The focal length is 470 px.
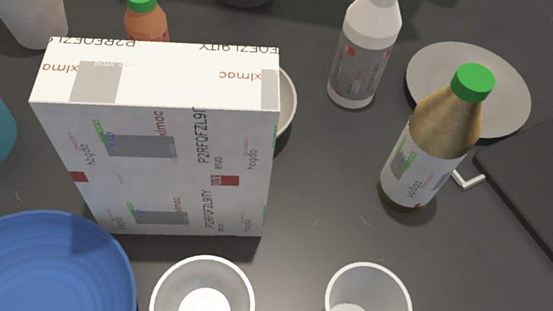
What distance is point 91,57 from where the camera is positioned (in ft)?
1.00

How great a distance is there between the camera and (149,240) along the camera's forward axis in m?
0.45

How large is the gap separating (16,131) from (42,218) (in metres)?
0.14

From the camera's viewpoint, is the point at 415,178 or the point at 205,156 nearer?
the point at 205,156

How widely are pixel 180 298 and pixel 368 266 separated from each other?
0.562 ft

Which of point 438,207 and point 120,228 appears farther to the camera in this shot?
point 438,207

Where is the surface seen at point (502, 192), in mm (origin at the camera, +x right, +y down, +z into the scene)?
(246, 40, 507)

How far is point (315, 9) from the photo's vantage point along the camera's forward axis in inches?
25.77

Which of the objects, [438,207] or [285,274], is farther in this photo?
[438,207]

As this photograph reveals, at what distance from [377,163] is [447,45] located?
212 millimetres

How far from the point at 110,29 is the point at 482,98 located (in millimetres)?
460

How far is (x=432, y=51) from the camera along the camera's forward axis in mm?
609

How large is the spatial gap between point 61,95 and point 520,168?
471 millimetres

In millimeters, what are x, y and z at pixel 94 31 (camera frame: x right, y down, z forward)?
(-233, -158, 596)

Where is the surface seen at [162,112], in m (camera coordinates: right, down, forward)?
(-0.072, -0.027, 0.294)

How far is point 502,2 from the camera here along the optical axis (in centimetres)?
69.9

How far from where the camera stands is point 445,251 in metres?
0.47

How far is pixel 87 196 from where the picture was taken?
15.23 inches

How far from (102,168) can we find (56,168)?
0.17m

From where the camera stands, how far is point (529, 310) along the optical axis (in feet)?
1.47

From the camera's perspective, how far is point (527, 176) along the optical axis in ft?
1.69

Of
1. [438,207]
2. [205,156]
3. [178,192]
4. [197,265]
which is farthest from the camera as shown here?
[438,207]

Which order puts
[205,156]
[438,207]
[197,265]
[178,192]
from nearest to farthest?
[205,156]
[178,192]
[197,265]
[438,207]
